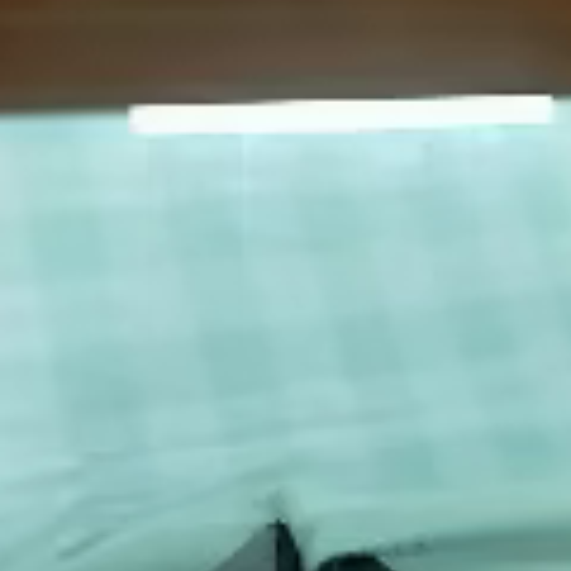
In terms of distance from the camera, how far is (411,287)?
0.66m

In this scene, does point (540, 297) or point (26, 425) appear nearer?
point (26, 425)

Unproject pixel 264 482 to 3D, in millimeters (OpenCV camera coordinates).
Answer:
(-11, 101, 578)

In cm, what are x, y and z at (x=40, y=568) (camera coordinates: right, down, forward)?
(-11.4, 13.1, 52.5)

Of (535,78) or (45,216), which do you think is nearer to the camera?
(45,216)

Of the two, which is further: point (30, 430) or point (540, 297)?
point (540, 297)

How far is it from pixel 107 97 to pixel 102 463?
0.22 metres

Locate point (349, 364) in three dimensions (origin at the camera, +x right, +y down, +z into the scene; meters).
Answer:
(0.035, 0.043, 0.623)

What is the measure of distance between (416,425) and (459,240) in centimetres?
12.5

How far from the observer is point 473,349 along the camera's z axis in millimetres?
654

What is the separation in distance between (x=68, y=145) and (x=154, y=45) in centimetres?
8.5

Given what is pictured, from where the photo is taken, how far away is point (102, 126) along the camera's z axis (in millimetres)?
639

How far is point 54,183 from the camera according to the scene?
61.3 cm

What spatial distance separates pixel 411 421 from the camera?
620 millimetres

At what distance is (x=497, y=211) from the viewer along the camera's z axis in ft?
2.31

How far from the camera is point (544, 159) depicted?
733mm

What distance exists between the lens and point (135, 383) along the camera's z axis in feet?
1.90

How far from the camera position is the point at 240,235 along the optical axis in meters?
0.64

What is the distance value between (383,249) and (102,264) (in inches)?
6.44

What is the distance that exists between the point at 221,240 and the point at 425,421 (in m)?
0.15

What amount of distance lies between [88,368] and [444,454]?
198 mm
